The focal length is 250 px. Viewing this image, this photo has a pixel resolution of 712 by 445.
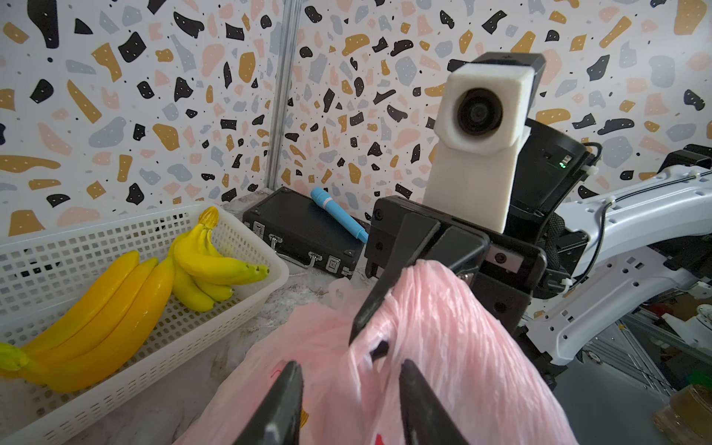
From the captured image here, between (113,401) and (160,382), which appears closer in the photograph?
(113,401)

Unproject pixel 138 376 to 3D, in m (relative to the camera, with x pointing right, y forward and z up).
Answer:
(-0.225, 0.262, -0.142)

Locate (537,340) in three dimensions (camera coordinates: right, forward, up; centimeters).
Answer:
(30.3, 40.6, -16.6)

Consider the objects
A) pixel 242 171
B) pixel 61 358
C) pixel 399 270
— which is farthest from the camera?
pixel 242 171

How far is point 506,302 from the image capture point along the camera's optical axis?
5.42 inches

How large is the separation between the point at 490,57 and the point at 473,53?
23.78 inches

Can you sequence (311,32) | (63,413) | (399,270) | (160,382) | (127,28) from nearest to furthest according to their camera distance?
(399,270) → (63,413) → (160,382) → (127,28) → (311,32)

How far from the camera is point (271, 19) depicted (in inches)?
24.31

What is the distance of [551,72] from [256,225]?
0.73 meters

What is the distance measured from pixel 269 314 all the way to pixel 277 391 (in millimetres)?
427

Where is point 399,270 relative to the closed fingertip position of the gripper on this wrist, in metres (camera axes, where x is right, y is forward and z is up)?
(0.022, 0.019, 0.034)

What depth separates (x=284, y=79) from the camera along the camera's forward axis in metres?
0.71

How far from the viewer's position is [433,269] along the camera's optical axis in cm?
10.6

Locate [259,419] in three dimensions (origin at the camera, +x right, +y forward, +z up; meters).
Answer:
(-0.025, 0.066, -0.047)

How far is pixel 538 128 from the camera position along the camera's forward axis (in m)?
0.17

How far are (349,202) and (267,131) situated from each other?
0.33 meters

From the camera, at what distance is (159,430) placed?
0.989ft

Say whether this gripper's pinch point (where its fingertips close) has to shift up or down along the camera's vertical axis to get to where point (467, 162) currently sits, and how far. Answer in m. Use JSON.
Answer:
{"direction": "up", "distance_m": 0.085}

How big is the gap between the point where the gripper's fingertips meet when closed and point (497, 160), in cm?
11.3

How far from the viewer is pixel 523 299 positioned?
134 millimetres

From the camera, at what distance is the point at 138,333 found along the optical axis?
33.3cm

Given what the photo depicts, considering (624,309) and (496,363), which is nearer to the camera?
(496,363)

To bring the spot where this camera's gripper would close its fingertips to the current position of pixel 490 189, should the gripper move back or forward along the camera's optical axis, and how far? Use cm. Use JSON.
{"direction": "forward", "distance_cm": 3.6}

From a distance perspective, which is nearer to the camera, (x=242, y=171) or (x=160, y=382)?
(x=160, y=382)

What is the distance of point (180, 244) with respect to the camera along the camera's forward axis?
1.369ft

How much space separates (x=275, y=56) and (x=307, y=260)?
20.71 inches

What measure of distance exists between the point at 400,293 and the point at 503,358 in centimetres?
4.1
